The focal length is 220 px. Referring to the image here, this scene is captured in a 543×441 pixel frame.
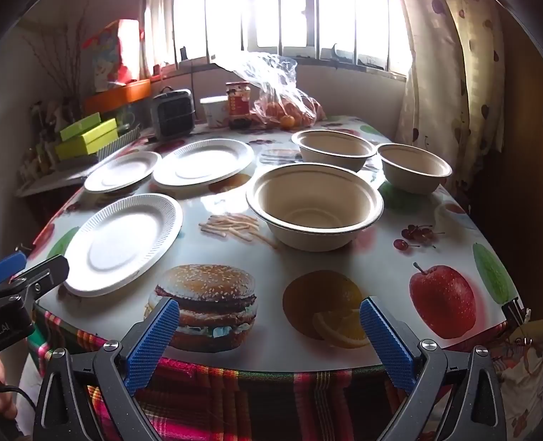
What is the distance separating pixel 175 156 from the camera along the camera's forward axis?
38.0 centimetres

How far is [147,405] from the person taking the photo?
0.10 m

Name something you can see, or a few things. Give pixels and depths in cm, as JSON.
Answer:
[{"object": "printed apple", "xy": [442, 301], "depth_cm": 14.6}, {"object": "jar", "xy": [238, 100], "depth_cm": 51.4}, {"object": "worktop", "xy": [376, 257], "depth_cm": 19.5}]

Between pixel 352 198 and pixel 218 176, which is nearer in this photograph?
pixel 352 198

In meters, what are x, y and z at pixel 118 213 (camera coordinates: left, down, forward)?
(0.219, -0.014, 0.260)

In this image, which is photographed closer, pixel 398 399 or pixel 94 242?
pixel 398 399

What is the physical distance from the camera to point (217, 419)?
10.2 cm

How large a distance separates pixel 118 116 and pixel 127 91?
106mm

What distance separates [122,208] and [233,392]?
27.8cm

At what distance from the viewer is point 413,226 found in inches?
9.06

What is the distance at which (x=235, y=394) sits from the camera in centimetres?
11.5

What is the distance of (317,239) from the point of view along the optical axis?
0.554 feet

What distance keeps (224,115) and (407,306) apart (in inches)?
24.51

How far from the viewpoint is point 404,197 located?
280 mm

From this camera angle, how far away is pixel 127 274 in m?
0.17

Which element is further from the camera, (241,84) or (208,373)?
(241,84)

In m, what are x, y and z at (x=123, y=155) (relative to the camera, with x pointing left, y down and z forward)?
(0.404, -0.187, 0.483)

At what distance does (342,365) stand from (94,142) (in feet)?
2.61
